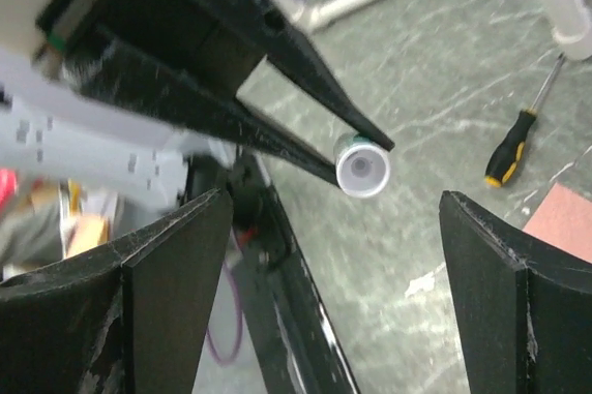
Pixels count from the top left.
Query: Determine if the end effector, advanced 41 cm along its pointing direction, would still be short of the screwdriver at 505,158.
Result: No
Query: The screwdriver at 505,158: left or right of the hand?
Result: For alignment with the screwdriver at 505,158, the direction of travel is right.
